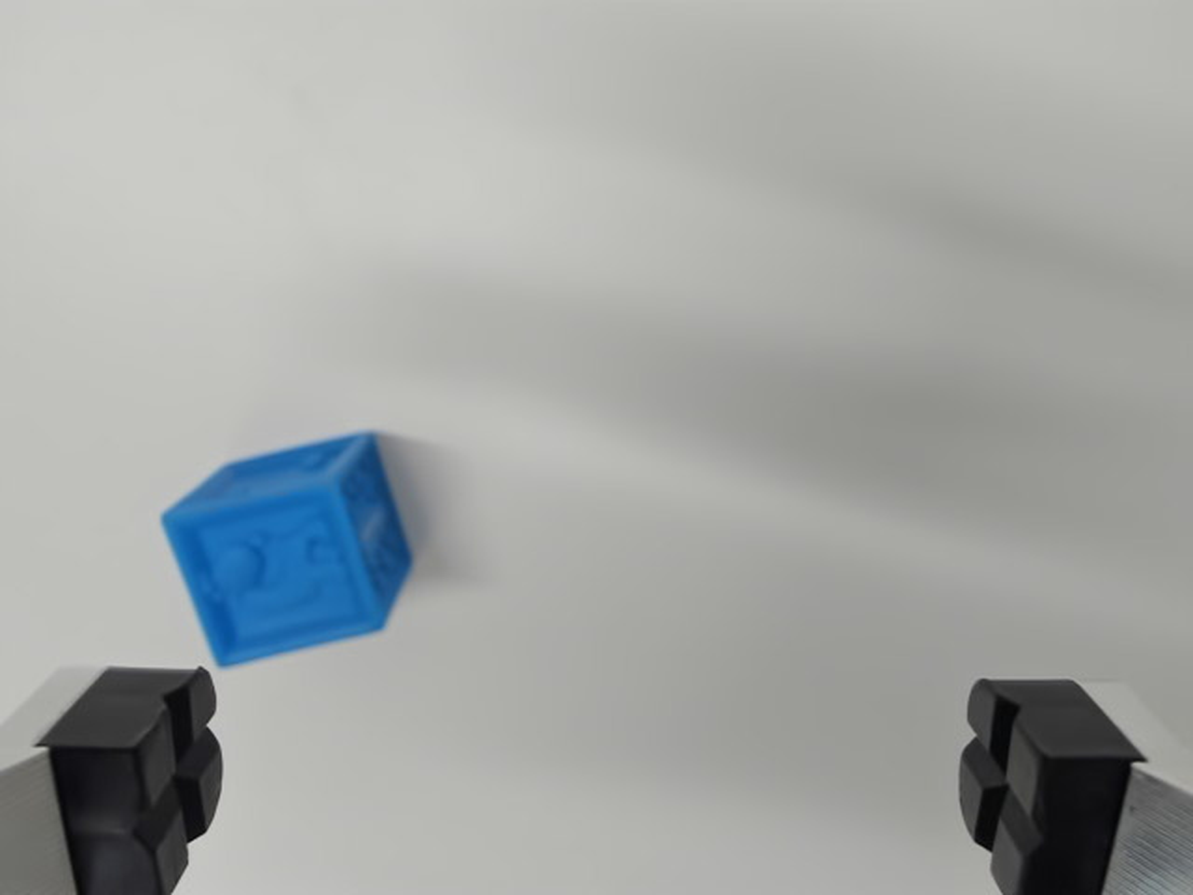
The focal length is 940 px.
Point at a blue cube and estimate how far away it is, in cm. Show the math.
Pixel: (291, 550)
Endpoints: (185, 576), (400, 522)
Apparent span = sqrt((400 - 185)^2 + (576 - 522)^2) = 222 px
Physical span: about 7.1 cm
Depth = focal length * physical span / apparent span = 940 * 7.1 / 222 = 30.1 cm
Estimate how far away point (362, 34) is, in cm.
29.5
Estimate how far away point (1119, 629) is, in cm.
35.9
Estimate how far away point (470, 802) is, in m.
0.372
